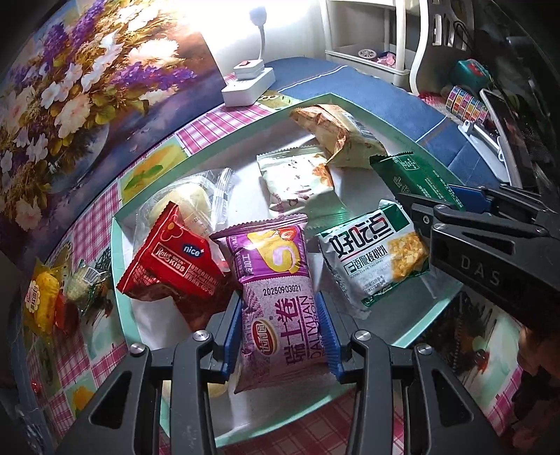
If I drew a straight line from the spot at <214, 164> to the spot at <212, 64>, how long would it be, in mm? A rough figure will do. about 216 mm
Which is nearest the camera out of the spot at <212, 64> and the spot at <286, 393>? the spot at <286, 393>
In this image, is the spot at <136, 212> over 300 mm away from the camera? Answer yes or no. no
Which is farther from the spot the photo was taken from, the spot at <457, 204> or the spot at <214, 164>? the spot at <214, 164>
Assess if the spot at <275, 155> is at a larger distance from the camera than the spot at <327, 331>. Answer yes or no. yes
